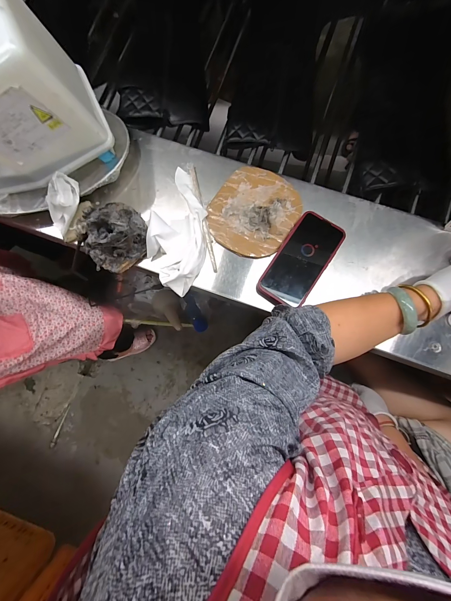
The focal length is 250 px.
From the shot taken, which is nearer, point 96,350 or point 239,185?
point 239,185

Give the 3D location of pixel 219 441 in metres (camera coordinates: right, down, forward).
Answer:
(-0.004, 0.091, 0.159)

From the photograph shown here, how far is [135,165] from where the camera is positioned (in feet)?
1.524

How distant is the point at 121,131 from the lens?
0.429m

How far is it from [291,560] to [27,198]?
56.6cm

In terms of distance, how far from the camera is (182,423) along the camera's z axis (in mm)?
180

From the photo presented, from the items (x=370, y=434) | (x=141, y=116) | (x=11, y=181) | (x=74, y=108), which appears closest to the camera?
(x=370, y=434)

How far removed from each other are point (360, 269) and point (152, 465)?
40.2cm

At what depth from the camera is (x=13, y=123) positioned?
0.309 m

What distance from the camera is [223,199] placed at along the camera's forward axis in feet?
1.392

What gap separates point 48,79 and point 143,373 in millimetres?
1042

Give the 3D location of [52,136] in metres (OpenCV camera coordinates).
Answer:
(-0.241, -0.229, 0.344)

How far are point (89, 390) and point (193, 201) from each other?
107.5 centimetres

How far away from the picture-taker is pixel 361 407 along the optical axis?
0.443 metres

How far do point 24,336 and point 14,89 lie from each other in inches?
21.48

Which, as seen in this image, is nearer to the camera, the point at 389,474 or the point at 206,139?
the point at 389,474

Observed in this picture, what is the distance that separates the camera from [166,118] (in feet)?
1.515

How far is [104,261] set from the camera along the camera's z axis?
408 millimetres

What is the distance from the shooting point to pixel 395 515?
0.195 m

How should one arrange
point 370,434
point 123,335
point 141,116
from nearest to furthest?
point 370,434, point 141,116, point 123,335

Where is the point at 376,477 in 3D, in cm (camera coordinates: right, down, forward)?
(12.7, 14.8, 20.6)

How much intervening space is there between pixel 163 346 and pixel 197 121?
90.2 cm

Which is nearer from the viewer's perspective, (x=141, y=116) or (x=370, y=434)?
(x=370, y=434)
